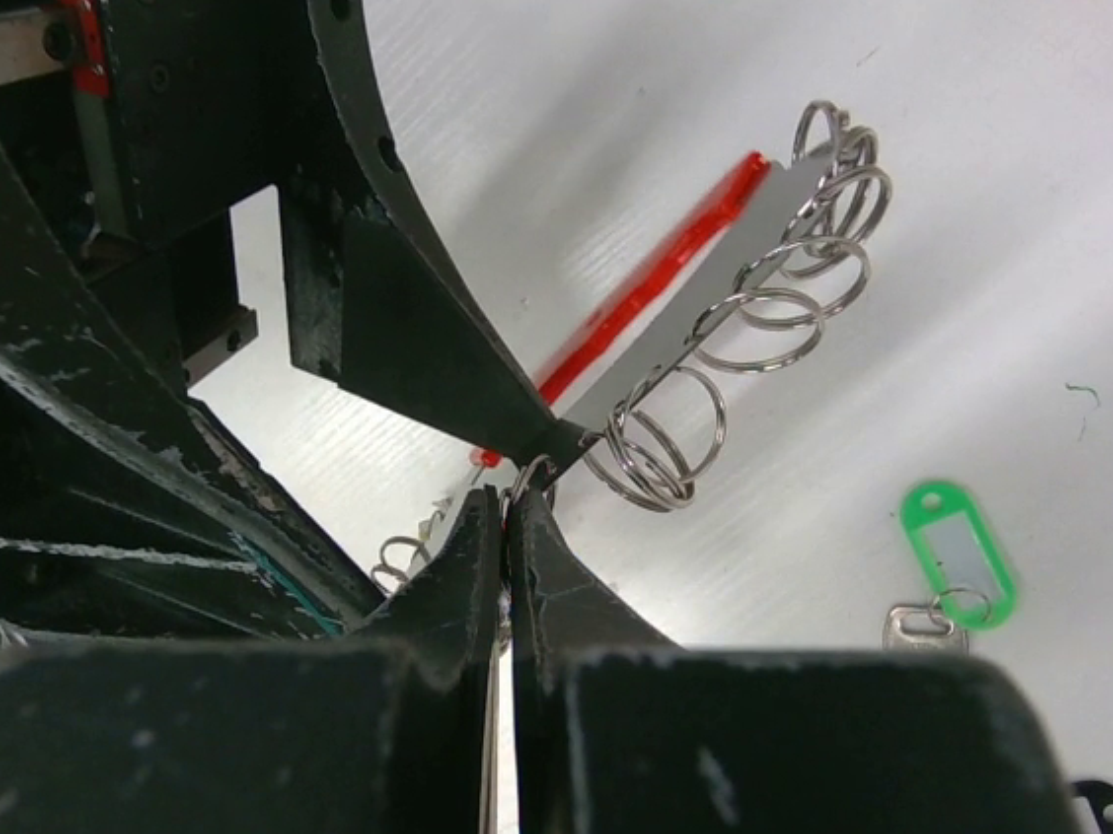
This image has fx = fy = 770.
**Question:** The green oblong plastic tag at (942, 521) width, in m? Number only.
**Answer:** 0.023

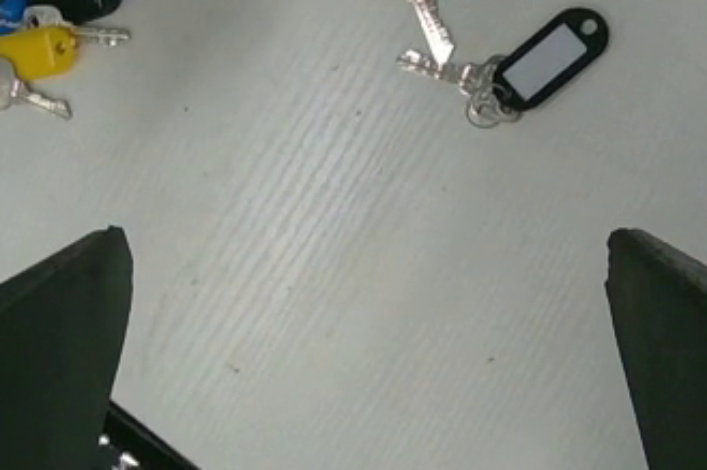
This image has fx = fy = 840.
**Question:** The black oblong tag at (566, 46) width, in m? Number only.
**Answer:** 0.021

